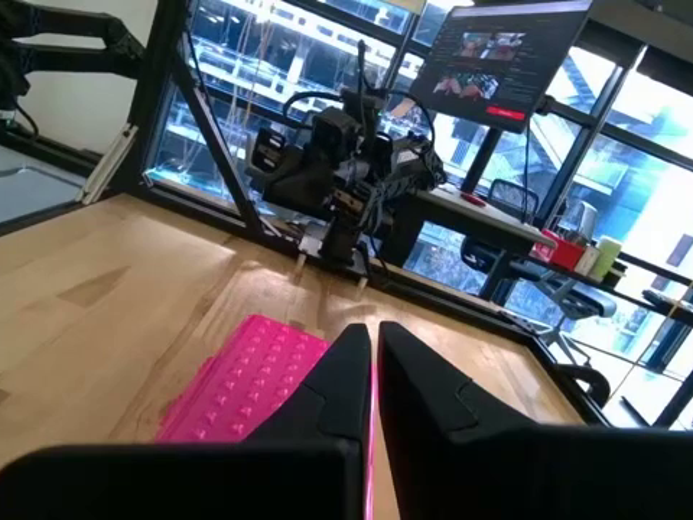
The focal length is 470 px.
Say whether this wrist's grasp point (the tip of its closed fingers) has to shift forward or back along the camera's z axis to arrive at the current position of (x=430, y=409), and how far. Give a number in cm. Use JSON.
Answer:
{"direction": "back", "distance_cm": 4.4}

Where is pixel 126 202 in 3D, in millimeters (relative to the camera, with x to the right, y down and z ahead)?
(-339, -88, 705)

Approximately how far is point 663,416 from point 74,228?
3.480m

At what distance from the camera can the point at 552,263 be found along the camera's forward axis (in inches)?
103.50

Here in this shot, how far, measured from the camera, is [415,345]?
9.0 cm

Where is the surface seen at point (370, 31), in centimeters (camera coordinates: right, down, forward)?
(16.0, -157.4, 324.4)

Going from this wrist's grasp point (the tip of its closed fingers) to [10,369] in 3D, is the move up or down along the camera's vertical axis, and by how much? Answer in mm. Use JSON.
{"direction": "down", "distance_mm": 58}

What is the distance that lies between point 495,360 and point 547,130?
317.6 cm

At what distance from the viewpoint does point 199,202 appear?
2.561ft

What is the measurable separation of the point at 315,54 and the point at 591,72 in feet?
6.314

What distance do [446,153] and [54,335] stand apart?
3.021m

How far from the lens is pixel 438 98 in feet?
4.687

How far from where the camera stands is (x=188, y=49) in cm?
71.2

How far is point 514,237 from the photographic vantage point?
1158 millimetres

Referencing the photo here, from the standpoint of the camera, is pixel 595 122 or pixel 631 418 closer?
pixel 631 418

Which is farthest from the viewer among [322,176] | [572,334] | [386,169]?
[572,334]

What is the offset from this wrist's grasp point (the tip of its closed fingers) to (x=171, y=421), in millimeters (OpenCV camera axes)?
(-103, 71, 147)

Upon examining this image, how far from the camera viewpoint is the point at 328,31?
3214 millimetres

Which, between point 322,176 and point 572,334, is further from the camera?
point 572,334

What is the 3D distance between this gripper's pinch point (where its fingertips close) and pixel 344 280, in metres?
0.651

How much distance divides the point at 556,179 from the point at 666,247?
963 mm

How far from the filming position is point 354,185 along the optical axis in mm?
604

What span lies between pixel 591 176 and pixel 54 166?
359.5 centimetres

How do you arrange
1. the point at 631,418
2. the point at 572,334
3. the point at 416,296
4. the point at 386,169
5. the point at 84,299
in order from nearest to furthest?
the point at 84,299
the point at 386,169
the point at 416,296
the point at 631,418
the point at 572,334

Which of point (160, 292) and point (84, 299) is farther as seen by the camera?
point (160, 292)

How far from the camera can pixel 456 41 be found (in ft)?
4.724

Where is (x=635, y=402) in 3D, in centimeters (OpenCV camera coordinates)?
(186.5, 92.0, 310.9)
